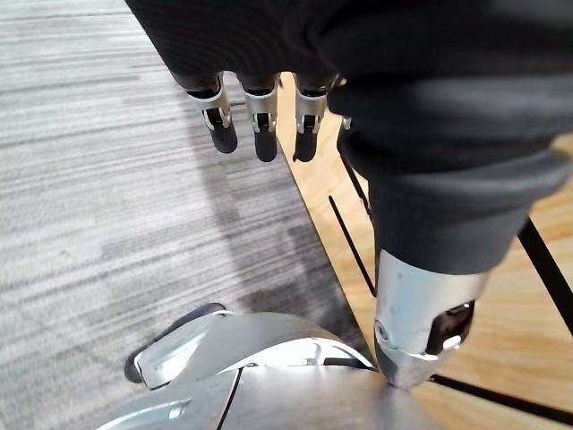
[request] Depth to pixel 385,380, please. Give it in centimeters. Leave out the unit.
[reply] 13.9
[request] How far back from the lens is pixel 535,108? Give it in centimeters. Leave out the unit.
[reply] 4.3
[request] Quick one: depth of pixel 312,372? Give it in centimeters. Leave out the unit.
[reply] 15.7
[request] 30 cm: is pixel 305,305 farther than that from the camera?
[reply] Yes
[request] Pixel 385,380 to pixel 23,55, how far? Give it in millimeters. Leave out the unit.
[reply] 983
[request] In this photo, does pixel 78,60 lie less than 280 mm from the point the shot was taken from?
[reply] No
